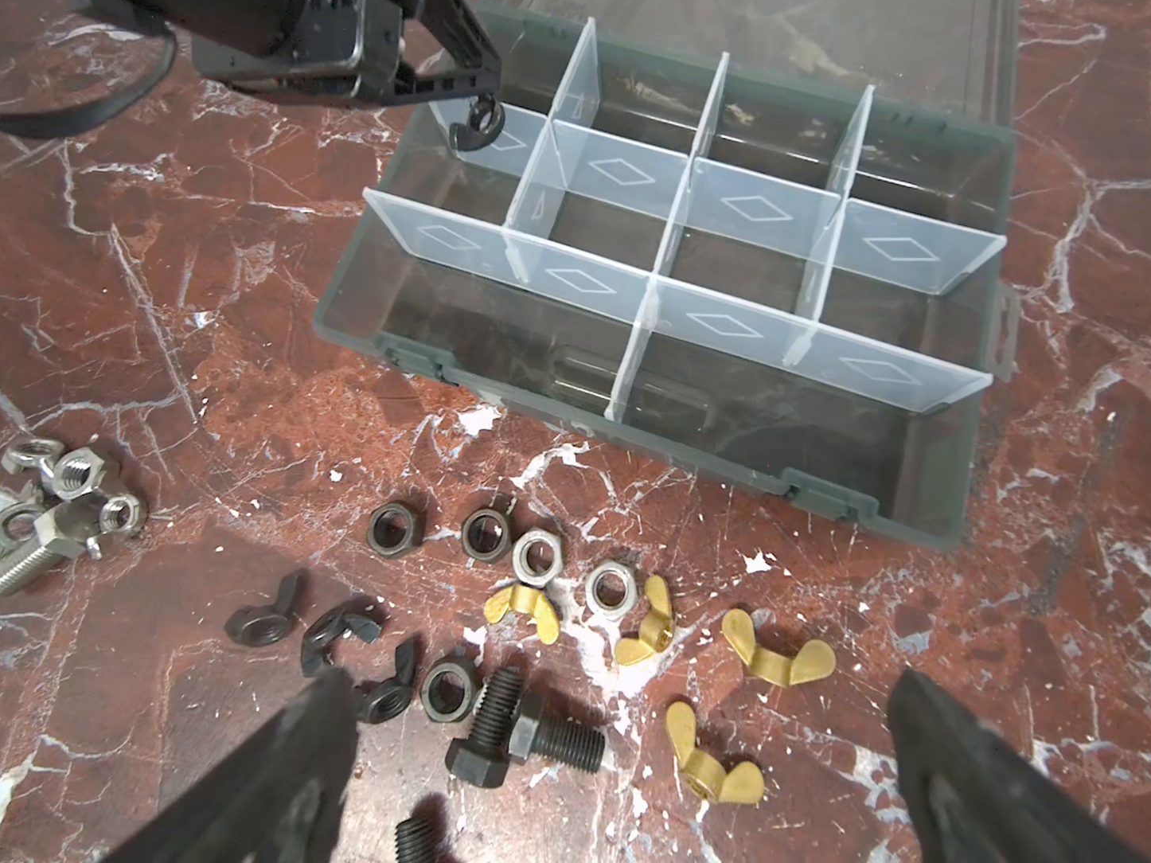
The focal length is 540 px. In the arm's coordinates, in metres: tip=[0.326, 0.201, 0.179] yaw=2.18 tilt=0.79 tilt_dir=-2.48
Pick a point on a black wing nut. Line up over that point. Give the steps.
Black wing nut: at (479, 123)
Going straight down, the gripper lands at: (631, 624)
Error right in the image ~ -0.073 m
Error up in the image ~ 0.228 m
Image right, in the arm's axes = (cos(yaw), sin(yaw)) = (cos(2.18), sin(2.18)) = (-0.572, 0.820)
Image up, in the arm's axes = (-sin(yaw), cos(yaw)) = (-0.820, -0.572)
Move = error right * image right + error up * image up = -0.073 * (-0.572, 0.820) + 0.228 * (-0.820, -0.572) = (-0.145, -0.190) m
Target = tip + move = (0.326, 0.201) + (-0.145, -0.190) = (0.181, 0.011) m
Distance to move = sqrt((-0.145)**2 + (-0.190)**2) = 0.239 m
Lined up already (within 0.02 m)? 0.239 >= 0.02, so no
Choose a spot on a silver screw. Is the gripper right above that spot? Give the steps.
Silver screw: at (34, 561)
Going straight down, the gripper lands at: (631, 624)
Error right in the image ~ -0.290 m
Error up in the image ~ 0.029 m
Image right, in the arm's axes = (cos(yaw), sin(yaw)) = (cos(2.18), sin(2.18)) = (-0.572, 0.820)
Image up, in the arm's axes = (-sin(yaw), cos(yaw)) = (-0.820, -0.572)
Move = error right * image right + error up * image up = -0.290 * (-0.572, 0.820) + 0.029 * (-0.820, -0.572) = (0.142, -0.254) m
Target = tip + move = (0.326, 0.201) + (0.142, -0.254) = (0.468, -0.053) m
Distance to move = sqrt(0.142**2 + (-0.254)**2) = 0.291 m
Lined up (within 0.02 m)? 0.291 >= 0.02, so no
